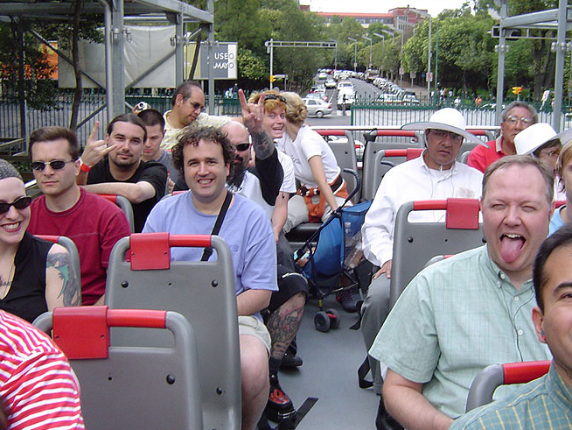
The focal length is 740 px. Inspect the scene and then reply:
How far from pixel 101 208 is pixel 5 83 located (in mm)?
16653

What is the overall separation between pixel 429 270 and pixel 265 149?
2.40m

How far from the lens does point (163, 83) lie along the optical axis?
511 inches

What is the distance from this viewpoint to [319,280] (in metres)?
5.94

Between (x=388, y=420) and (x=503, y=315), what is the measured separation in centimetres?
172

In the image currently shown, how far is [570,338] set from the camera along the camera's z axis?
4.93ft

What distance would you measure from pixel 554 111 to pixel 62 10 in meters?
8.08

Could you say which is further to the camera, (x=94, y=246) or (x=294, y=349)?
(x=294, y=349)

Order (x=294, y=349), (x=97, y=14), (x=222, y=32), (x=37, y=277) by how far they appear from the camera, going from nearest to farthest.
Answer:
1. (x=37, y=277)
2. (x=294, y=349)
3. (x=97, y=14)
4. (x=222, y=32)

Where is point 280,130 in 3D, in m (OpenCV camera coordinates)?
(-0.05, -0.70, 6.18)

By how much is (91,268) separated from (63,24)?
46.6 ft

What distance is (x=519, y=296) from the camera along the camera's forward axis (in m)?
2.38

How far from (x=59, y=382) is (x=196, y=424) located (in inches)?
28.7

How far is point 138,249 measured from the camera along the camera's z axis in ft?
10.0

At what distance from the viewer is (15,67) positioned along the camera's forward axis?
52.0 feet

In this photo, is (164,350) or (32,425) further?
(164,350)

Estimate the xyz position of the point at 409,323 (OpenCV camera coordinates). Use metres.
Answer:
(0.41, 0.36, 2.41)

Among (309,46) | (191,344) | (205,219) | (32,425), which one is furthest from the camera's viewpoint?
(309,46)

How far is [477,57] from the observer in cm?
6430

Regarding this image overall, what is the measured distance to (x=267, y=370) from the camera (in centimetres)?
325

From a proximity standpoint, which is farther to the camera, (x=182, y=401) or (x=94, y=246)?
(x=94, y=246)

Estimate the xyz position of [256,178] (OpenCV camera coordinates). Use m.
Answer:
(-0.19, -0.24, 4.83)

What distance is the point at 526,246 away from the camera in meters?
2.52
